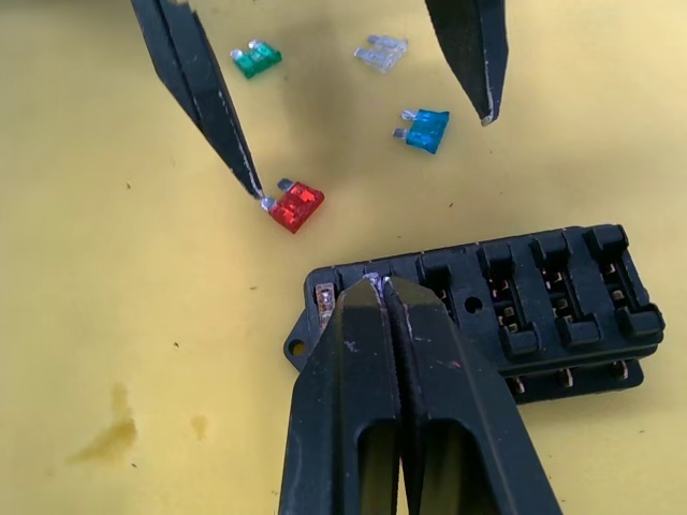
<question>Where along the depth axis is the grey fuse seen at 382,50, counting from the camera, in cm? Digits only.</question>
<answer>18.7</answer>
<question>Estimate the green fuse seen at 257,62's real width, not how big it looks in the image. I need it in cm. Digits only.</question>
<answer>1.8</answer>
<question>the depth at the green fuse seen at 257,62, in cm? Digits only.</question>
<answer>18.3</answer>
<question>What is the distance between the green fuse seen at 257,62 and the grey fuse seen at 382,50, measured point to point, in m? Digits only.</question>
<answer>0.057</answer>
